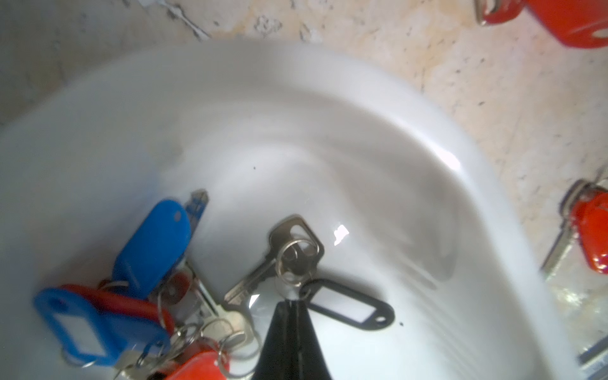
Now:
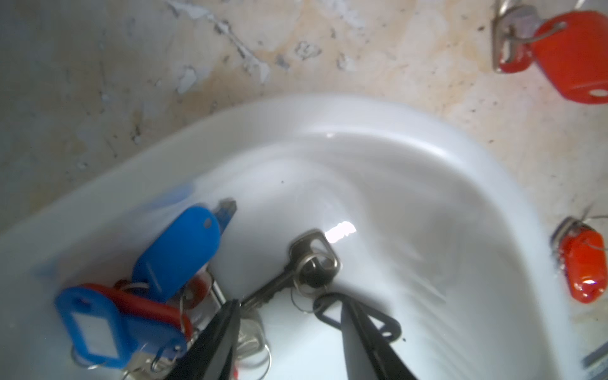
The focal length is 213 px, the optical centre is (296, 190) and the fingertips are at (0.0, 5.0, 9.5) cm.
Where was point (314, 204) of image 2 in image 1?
[293, 188]
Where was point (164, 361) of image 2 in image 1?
[150, 356]
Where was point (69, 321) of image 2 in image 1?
[53, 322]
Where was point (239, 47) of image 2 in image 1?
[195, 31]
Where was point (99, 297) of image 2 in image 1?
[77, 295]
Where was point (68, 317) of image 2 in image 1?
[51, 318]
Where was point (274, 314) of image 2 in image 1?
[261, 304]
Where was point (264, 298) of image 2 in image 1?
[247, 289]
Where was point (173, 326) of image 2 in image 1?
[155, 322]
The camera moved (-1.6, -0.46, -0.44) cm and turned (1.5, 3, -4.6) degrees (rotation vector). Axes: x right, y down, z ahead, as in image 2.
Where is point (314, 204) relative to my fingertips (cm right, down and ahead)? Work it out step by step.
Same point in image 1: (293, 188)
Lens distortion: small
Without the rotation = (293, 188) rotated by (-1.5, -3, 4.6) degrees = (282, 193)
Parallax in x = 282 - 314 = -32 px
Pixels from centre = 282 - 296 = -14 px
Depth = (focal length * move right - pixels from centre * move ahead) / parallax = (213 * (-1.6) - (-14) * (-0.44)) / (-32) = (-340.8 - 6.16) / (-32) = -346.96 / (-32) = 10.8 cm
Right of the camera = (x - centre x) * depth / focal length = (314 - 296) * 10.8 / 213 = 0.9 cm
Down from the camera = (y - centre y) * depth / focal length = (204 - 190) * 10.8 / 213 = 0.7 cm
Offset = (right, down, depth) - fingertips = (0.9, 0.7, 10.8) - (0.0, 5.0, 9.5) = (0.9, -4.3, 1.3) cm
Would the fingertips close on that exact spot? no
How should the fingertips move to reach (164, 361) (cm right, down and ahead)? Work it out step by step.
Same point in image 1: (150, 356)
Lens distortion: small
Without the rotation = (150, 356) rotated by (-1.5, -3, 4.6) degrees = (116, 359)
Parallax in x = 116 - 164 = -48 px
Pixels from centre = 116 - 296 = -180 px
Depth = (focal length * move right - pixels from centre * move ahead) / parallax = (213 * (-1.6) - (-180) * (-0.44)) / (-48) = (-340.8 - 79.2) / (-48) = -420 / (-48) = 8.8 cm
Right of the camera ≈ -5.5 cm
Down from the camera ≈ 6.6 cm
Offset = (right, down, depth) - fingertips = (-5.5, 6.6, 8.8) - (0.0, 5.0, 9.5) = (-5.5, 1.6, -0.7) cm
Would the fingertips close on that exact spot? no
